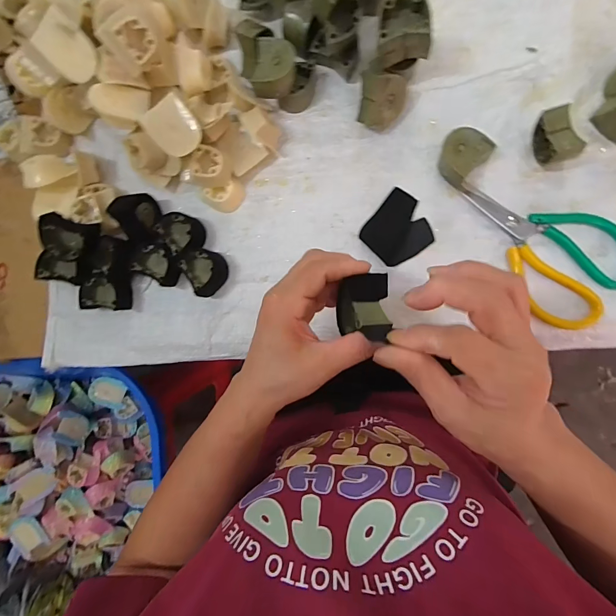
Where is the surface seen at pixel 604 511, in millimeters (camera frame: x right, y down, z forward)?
(201, 138, 239)

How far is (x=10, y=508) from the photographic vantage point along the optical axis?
0.545 m

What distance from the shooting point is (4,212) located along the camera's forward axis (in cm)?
42.9

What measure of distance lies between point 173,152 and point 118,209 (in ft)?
0.286

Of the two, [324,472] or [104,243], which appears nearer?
[324,472]

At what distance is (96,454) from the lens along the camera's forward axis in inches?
21.08

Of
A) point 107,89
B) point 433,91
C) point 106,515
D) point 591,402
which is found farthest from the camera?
point 591,402

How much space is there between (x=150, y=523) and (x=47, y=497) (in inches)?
14.90

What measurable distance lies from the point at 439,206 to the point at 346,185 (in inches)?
3.96

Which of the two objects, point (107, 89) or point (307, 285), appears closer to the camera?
point (307, 285)

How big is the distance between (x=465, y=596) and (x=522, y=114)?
406 millimetres

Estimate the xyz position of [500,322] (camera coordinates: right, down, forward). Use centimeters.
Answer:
(10.4, 0.8, 19.1)

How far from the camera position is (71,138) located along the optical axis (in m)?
0.411

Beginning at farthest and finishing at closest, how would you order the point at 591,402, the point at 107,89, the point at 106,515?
the point at 591,402
the point at 106,515
the point at 107,89

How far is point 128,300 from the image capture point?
40.0cm

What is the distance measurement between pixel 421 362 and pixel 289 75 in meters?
0.303

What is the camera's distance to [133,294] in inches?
15.99

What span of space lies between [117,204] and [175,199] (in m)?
0.063

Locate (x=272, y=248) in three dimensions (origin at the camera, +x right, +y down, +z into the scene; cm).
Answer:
(-3.9, -6.6, 39.2)

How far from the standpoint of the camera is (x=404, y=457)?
264mm

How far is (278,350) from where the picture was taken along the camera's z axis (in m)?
0.250

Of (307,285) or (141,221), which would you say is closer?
(307,285)

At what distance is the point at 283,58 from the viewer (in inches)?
13.33
